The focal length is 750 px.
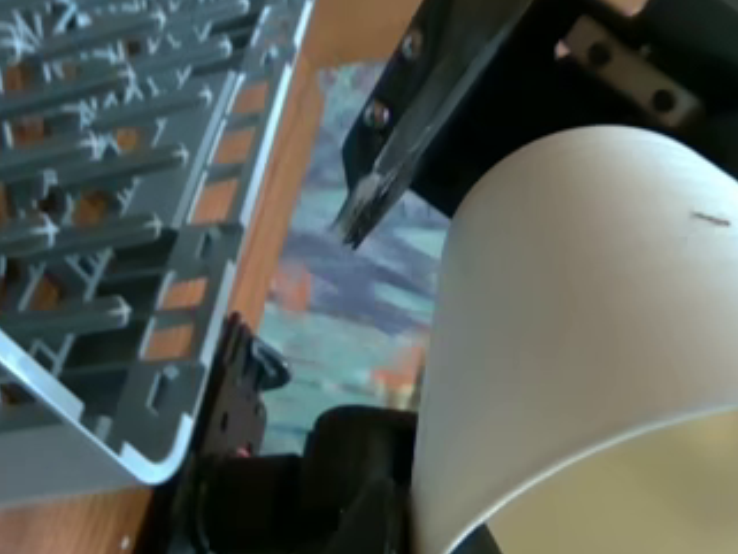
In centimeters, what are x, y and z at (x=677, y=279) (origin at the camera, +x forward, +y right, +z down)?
(8.9, 3.8, 0.0)

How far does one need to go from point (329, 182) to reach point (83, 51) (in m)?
0.593

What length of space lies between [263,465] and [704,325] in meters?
0.417

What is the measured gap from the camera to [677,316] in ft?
0.271

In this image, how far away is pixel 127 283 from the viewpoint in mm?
428

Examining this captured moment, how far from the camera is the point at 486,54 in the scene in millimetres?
154

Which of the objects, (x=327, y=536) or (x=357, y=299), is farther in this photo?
(x=357, y=299)

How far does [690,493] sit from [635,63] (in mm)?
105

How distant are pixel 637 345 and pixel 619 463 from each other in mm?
64

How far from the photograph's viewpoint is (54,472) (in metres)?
0.318

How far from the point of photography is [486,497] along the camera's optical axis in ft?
0.247

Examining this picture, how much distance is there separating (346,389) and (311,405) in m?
0.084

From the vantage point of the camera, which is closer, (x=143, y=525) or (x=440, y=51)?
(x=440, y=51)

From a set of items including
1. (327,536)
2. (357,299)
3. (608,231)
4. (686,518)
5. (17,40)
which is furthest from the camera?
(357,299)

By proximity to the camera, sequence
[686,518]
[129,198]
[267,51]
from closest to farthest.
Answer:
1. [686,518]
2. [129,198]
3. [267,51]

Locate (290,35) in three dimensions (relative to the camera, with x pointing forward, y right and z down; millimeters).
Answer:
(559, -58, -182)

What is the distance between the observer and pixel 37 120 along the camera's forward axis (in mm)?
427

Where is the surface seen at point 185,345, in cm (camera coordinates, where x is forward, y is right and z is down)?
(40.5, -9.7, 3.6)

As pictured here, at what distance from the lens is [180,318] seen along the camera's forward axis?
400 millimetres

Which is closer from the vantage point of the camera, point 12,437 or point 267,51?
point 12,437

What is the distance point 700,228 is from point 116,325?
28.3 centimetres

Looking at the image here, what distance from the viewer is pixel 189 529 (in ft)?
1.532

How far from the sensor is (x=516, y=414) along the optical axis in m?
0.082
